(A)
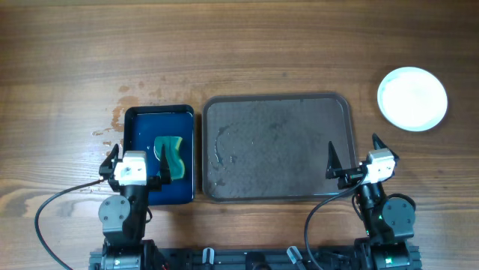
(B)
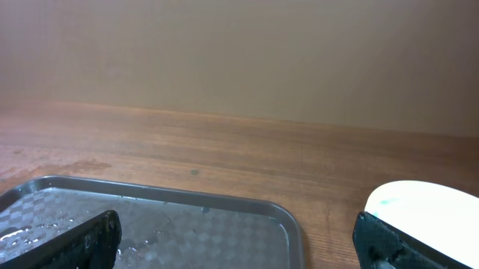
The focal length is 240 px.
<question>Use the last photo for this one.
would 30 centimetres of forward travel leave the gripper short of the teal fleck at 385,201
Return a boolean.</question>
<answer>False</answer>
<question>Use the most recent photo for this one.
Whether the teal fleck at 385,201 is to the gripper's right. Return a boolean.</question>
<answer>True</answer>
